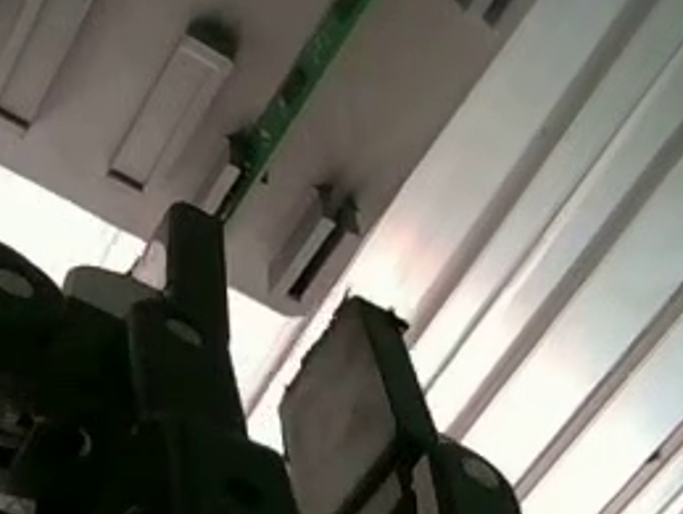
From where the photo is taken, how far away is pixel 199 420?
0.105 meters

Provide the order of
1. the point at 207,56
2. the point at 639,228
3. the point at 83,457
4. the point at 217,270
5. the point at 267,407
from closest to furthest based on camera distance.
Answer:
the point at 83,457 → the point at 217,270 → the point at 207,56 → the point at 639,228 → the point at 267,407

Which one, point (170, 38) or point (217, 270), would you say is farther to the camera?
point (170, 38)

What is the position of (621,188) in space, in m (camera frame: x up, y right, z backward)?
(0.023, 0.095, -0.381)

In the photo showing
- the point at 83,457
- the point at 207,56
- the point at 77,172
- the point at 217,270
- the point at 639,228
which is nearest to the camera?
the point at 83,457

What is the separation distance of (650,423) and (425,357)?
0.312ft

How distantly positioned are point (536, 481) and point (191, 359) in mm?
345

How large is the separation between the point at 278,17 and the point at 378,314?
20.2cm

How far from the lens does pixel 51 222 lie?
0.371 metres

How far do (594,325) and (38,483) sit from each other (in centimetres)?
32.2

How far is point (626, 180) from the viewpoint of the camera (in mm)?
379

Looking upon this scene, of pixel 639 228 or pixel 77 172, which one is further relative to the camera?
pixel 639 228

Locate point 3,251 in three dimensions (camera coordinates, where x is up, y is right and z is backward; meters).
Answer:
(0.001, -0.038, -0.115)

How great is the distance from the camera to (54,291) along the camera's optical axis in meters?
0.113

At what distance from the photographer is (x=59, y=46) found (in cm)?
33.0

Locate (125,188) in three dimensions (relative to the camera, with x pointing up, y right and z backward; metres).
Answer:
(0.023, -0.072, -0.348)

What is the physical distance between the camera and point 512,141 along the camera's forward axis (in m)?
0.371

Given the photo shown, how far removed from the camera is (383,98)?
35.4 cm

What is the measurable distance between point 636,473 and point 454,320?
0.110 metres

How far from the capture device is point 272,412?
0.415 meters

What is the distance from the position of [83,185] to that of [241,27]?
7.6cm

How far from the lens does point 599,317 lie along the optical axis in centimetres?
40.3

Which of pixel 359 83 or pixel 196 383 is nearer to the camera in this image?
pixel 196 383
